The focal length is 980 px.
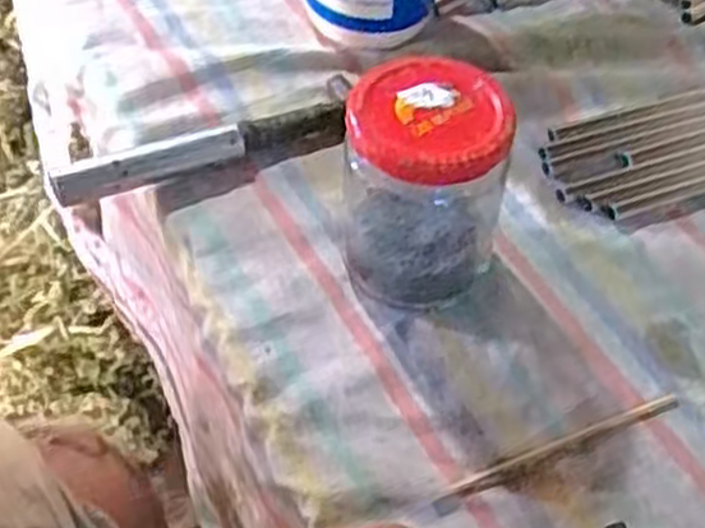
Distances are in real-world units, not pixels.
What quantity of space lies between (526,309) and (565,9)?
0.731 ft

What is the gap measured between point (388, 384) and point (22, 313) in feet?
2.253

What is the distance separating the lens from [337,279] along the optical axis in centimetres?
44.2

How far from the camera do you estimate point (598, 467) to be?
0.381 metres

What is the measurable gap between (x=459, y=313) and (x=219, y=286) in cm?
10.8

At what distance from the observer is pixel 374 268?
0.424 metres

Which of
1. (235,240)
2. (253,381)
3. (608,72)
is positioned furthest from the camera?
(608,72)

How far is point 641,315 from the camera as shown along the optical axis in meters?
0.430

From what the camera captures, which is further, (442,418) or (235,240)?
(235,240)

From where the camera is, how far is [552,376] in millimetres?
410

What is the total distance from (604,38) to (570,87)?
0.052 metres

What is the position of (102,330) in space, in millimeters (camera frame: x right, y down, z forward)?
(-250, 67, 986)

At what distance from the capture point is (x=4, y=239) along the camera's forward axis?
3.252 ft

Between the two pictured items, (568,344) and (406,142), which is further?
(568,344)

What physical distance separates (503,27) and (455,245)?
19.6 centimetres

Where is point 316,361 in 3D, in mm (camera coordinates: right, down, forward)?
(-15, 41, 411)

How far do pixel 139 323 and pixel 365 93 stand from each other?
279 mm

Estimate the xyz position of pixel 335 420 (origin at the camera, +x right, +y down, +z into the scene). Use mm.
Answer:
(-7, 63, 392)

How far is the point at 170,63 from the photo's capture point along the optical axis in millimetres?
530

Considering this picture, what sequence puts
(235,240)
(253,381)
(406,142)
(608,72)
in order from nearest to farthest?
(406,142) → (253,381) → (235,240) → (608,72)

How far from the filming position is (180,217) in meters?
0.459

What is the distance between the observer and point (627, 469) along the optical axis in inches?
15.03
